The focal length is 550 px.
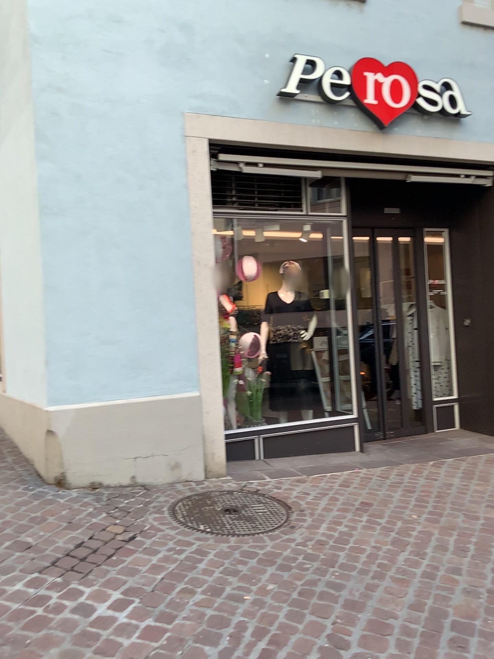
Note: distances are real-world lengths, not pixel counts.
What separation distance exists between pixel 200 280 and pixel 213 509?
159 centimetres

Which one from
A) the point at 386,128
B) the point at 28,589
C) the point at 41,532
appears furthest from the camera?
the point at 386,128

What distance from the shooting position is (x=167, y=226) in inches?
153

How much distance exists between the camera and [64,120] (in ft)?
12.0

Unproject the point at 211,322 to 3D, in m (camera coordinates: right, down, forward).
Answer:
(-0.27, -0.04, 4.02)

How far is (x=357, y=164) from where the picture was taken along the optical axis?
462cm

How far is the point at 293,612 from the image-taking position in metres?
2.24

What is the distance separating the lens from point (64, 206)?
3.64m

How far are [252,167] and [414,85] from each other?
5.22 feet

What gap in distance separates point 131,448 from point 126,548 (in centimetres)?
105

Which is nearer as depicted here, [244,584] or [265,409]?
[244,584]

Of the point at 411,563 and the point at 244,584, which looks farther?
the point at 411,563

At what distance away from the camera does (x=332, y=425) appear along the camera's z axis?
4887mm

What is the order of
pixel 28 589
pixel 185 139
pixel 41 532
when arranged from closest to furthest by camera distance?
pixel 28 589, pixel 41 532, pixel 185 139

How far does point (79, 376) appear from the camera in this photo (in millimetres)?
3662

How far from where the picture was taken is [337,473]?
411 cm

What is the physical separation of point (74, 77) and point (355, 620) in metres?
3.59

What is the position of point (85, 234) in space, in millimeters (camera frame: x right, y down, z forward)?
(-1097, -627, 3686)

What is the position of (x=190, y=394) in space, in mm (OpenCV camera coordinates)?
(-414, 476, 3941)

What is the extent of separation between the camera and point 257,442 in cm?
459

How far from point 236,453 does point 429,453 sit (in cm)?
165

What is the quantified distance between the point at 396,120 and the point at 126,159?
2.38 meters

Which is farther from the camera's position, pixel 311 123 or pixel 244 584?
pixel 311 123
